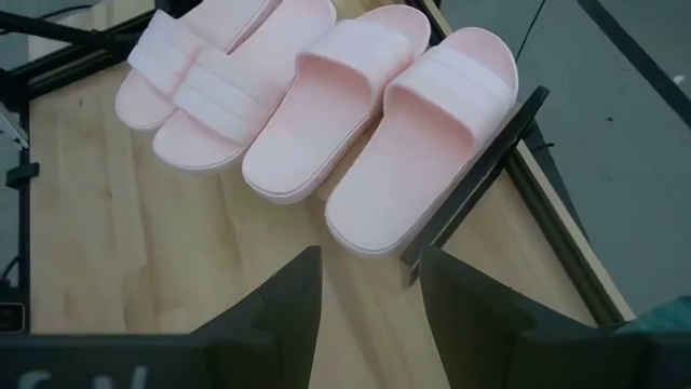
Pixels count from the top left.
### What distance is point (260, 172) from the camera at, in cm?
Close to 32.9 centimetres.

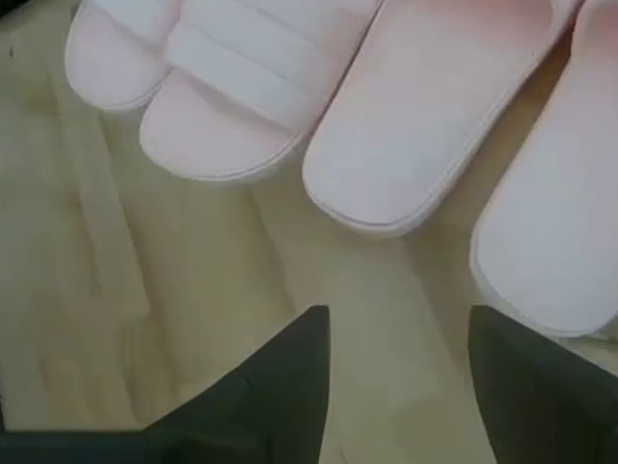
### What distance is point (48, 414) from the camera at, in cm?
Close to 51.4 centimetres.

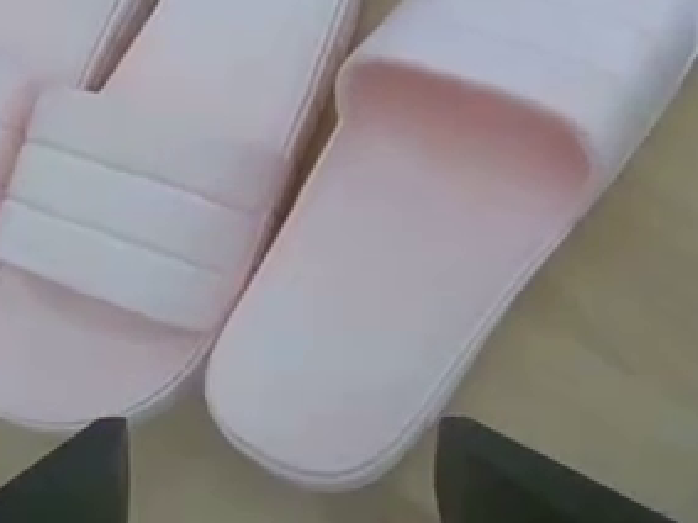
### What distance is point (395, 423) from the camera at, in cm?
Close to 26.0 centimetres.

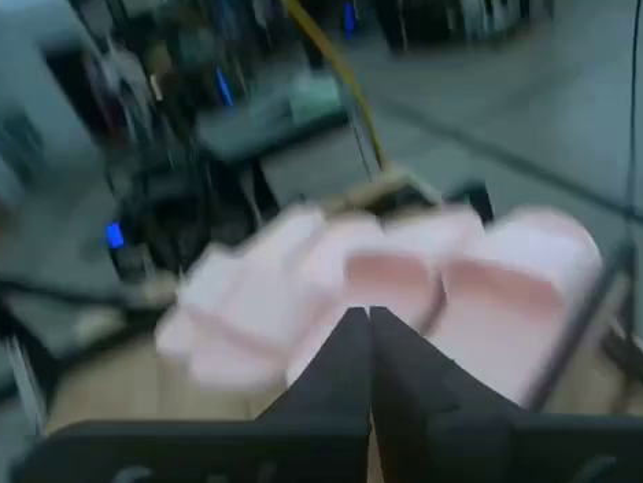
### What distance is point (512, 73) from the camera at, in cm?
Close to 345.7 centimetres.

